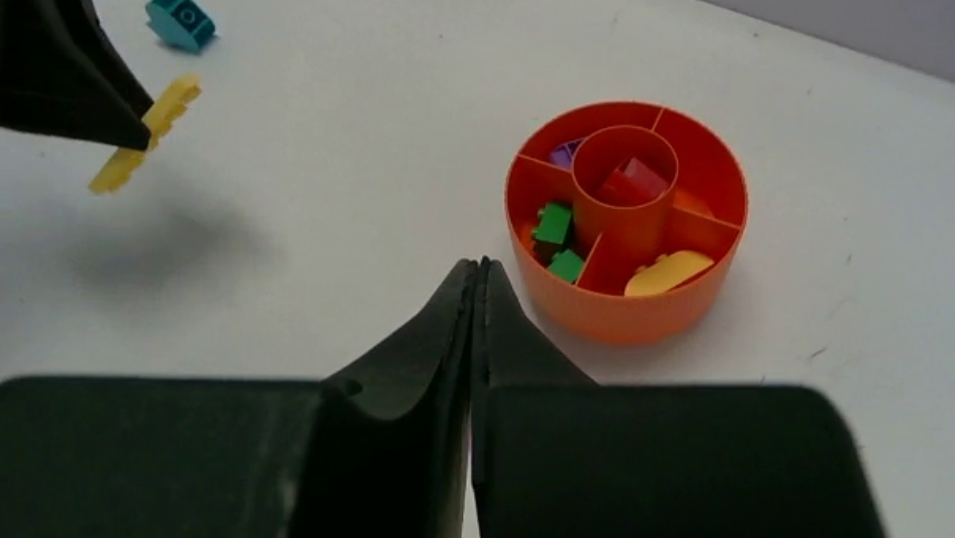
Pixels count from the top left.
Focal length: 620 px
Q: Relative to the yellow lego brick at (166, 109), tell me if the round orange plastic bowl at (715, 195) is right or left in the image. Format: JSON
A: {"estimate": "right"}
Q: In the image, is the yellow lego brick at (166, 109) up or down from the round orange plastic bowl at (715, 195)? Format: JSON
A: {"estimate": "up"}
